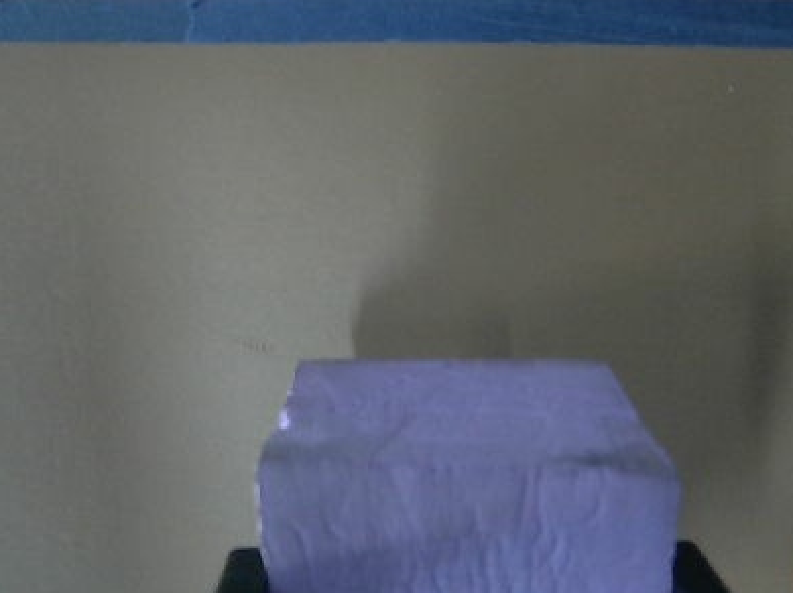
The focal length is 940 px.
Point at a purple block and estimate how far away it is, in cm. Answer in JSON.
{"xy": [470, 545], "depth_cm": 13.6}
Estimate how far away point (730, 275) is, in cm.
19.9
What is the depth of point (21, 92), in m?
0.210
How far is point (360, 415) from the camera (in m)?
0.152
